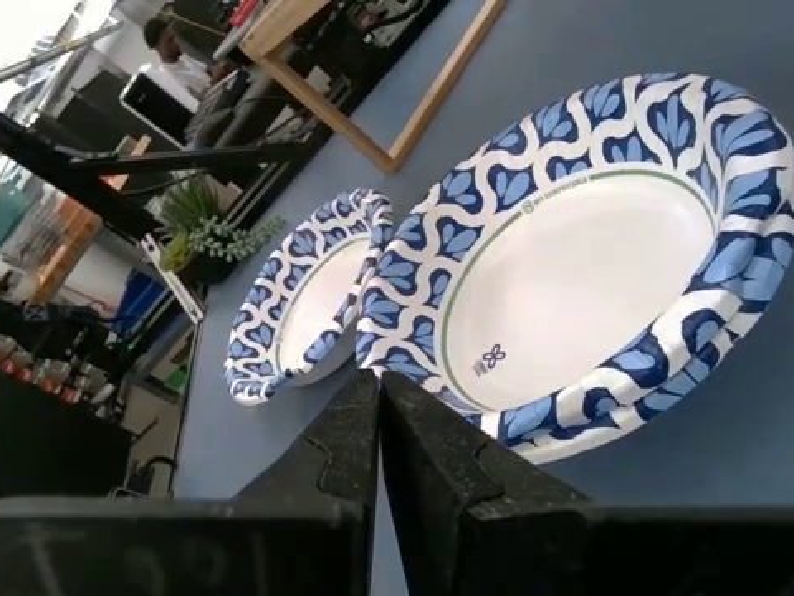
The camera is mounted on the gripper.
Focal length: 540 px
My fingers reach the white blue-rimmed bowl at (607, 229) once I move 114 millimetres to the right, 3 millimetres up and 140 millimetres forward.
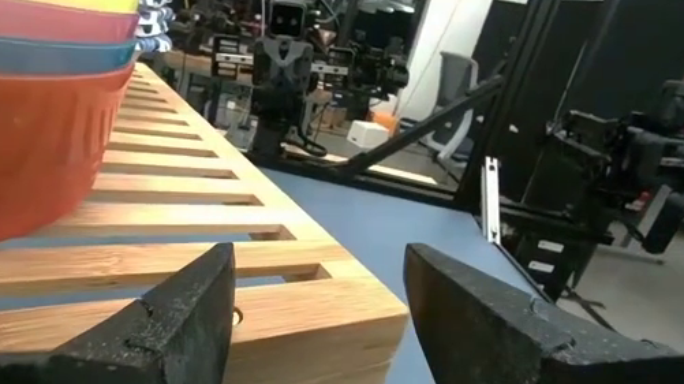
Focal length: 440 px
My fingers reach the round blue-rimmed bowl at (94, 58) once I move 56 millimetres to the left, 48 millimetres up and 16 millimetres forward.
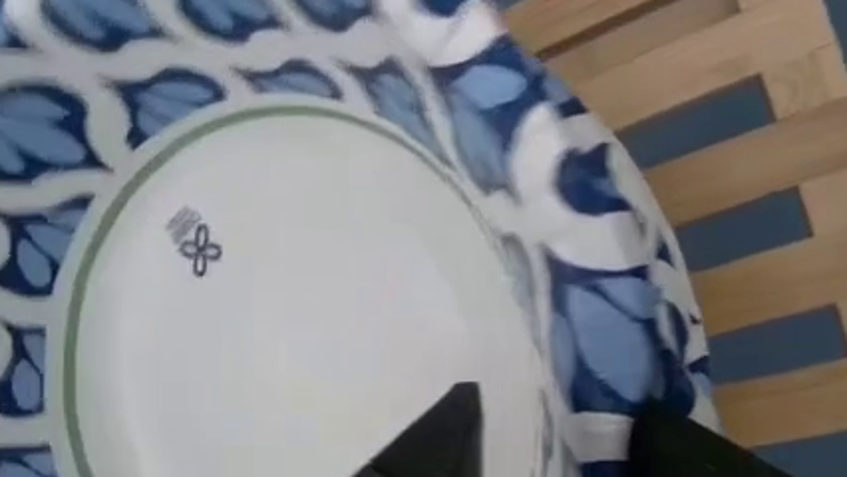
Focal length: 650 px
My fingers reach the white blue-rimmed bowl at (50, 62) once I move 106 millimetres to the left, 57 millimetres up and 53 millimetres forward.
